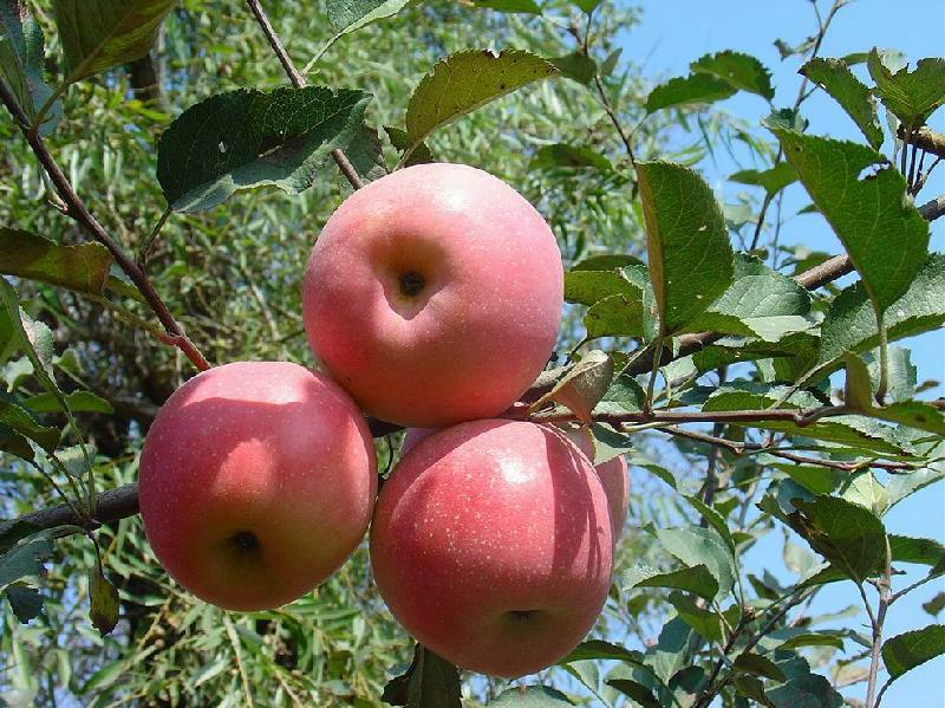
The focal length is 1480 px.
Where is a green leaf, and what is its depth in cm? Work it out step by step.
Position in the image: (254, 143)
Opposite edges: (157, 174), (365, 105)
Size in pixels = √((365 - 157)² + (174 - 105)²) = 219 px
Physical size ≈ 6.9 cm
Distance from the camera = focal length × physical size / size in pixels = 1480 × 6.9 / 219 = 46.6 cm
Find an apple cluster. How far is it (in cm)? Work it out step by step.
Position in the image: (462, 468)
Opposite edges: (395, 617), (462, 167)
Size in pixels = √((462 - 395)² + (617 - 167)²) = 455 px
Physical size ≈ 14.0 cm
Distance from the camera = focal length × physical size / size in pixels = 1480 × 14.0 / 455 = 45.5 cm
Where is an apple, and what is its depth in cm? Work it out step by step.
Position in the image: (435, 296)
Opposite edges: (359, 404), (510, 187)
Size in pixels = √((510 - 359)² + (404 - 187)²) = 264 px
Physical size ≈ 8.3 cm
Distance from the camera = focal length × physical size / size in pixels = 1480 × 8.3 / 264 = 46.5 cm
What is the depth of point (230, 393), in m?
0.449
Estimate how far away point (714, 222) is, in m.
0.428
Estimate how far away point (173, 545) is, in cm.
44.5
